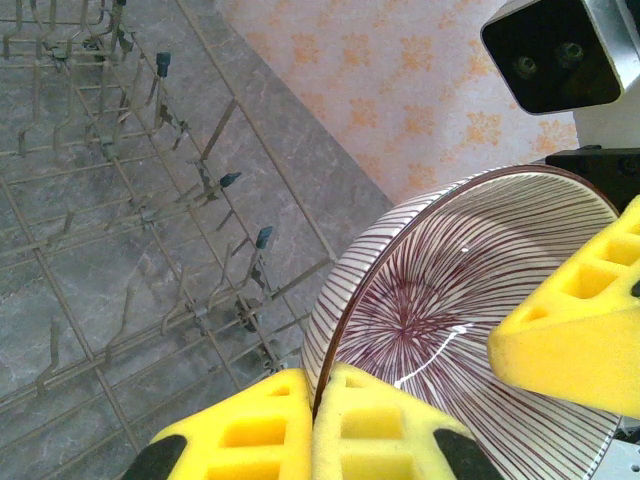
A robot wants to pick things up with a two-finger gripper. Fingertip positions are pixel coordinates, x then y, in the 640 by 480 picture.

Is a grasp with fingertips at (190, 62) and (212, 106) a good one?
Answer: No

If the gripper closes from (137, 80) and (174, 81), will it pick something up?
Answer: Yes

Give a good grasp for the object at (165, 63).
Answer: [[145, 86], [173, 82]]

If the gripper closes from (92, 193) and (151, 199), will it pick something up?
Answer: Yes

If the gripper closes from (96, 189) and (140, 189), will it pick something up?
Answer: Yes

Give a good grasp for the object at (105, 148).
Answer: [[58, 201], [154, 205]]

